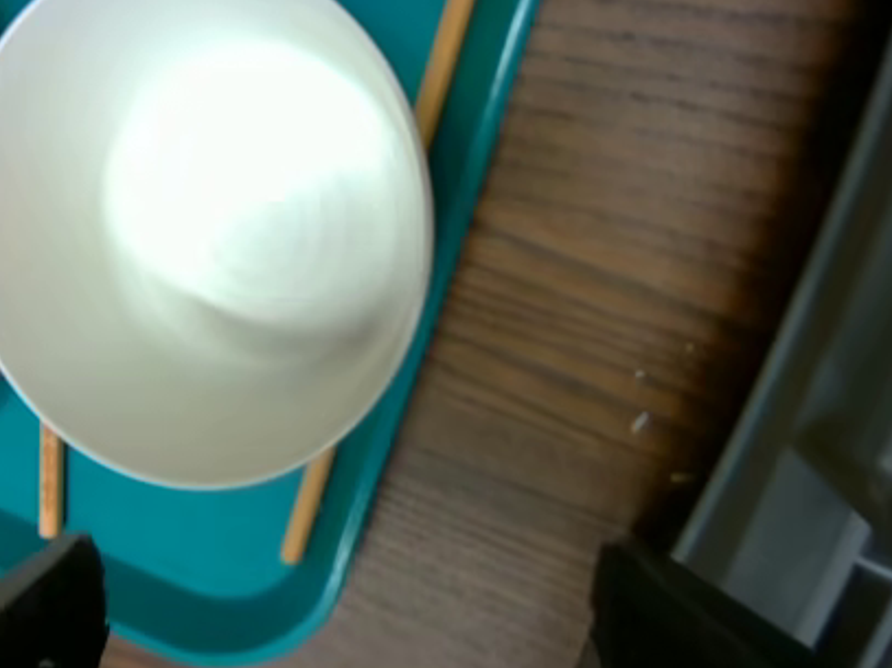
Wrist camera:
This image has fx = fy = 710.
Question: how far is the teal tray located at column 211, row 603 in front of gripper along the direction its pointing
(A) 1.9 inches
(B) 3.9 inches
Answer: B

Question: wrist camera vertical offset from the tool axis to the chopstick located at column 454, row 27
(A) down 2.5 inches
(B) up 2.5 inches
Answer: B

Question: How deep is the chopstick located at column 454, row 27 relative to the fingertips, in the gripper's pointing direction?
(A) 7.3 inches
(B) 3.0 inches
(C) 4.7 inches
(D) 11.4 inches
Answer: C

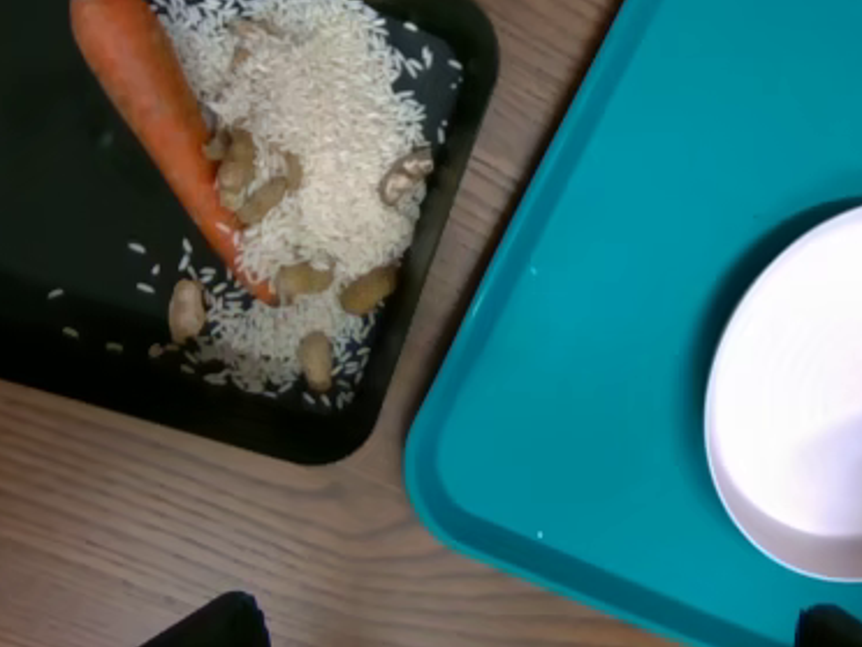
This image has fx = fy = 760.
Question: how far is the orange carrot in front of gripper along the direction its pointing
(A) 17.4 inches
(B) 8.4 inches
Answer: B

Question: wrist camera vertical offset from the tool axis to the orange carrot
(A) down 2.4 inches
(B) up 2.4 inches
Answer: B

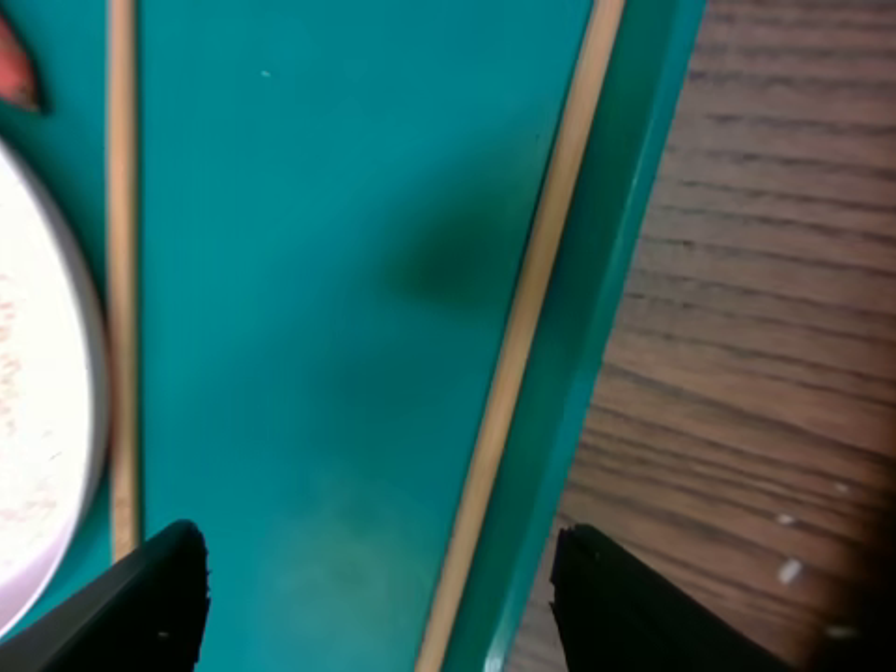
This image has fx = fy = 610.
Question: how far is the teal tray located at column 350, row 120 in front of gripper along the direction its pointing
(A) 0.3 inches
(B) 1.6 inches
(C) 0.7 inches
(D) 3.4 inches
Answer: D

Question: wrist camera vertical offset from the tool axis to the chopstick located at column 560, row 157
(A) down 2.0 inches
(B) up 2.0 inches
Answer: B

